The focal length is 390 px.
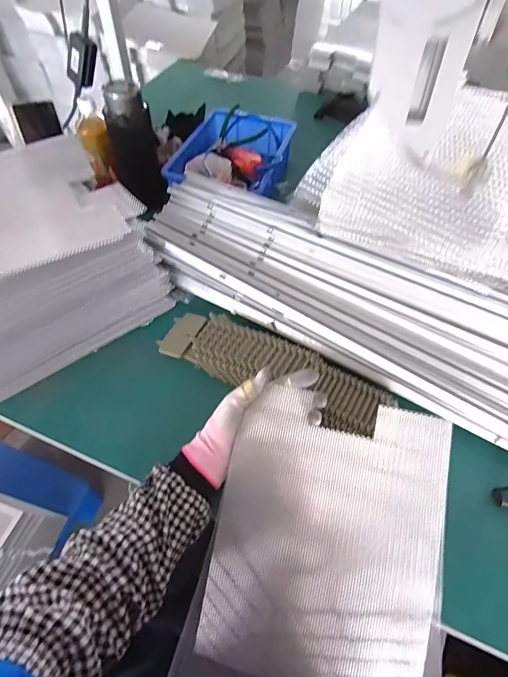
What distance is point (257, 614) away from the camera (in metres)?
0.442

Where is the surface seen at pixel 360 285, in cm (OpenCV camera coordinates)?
(17.3, -8.6, 62.7)

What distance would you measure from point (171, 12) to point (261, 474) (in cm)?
194.3

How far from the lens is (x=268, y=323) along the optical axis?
620 mm

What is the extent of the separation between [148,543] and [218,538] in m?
0.109

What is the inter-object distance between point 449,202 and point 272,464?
0.381 metres

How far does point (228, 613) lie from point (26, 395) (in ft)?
1.370

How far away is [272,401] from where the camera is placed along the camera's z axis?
1.629 feet

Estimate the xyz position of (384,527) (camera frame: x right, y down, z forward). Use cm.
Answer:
(15.5, 22.5, 45.8)

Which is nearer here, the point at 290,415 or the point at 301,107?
the point at 290,415

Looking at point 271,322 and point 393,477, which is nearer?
point 393,477

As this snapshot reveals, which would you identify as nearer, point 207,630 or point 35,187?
point 207,630

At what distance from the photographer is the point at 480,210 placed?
0.438 metres

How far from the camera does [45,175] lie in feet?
2.361

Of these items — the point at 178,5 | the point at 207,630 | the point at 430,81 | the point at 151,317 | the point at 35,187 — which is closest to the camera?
the point at 430,81

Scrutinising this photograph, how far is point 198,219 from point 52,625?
1.804 ft

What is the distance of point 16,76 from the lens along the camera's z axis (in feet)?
5.768

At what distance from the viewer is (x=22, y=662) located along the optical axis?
11.11 inches

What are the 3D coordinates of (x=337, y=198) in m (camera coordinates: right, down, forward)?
(0.108, -0.181, 0.500)

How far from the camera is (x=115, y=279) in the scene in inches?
22.36

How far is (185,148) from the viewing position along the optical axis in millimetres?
837

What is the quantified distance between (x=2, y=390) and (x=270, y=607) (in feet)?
1.523

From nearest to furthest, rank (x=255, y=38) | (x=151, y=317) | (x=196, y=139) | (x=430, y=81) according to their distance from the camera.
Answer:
1. (x=430, y=81)
2. (x=151, y=317)
3. (x=196, y=139)
4. (x=255, y=38)
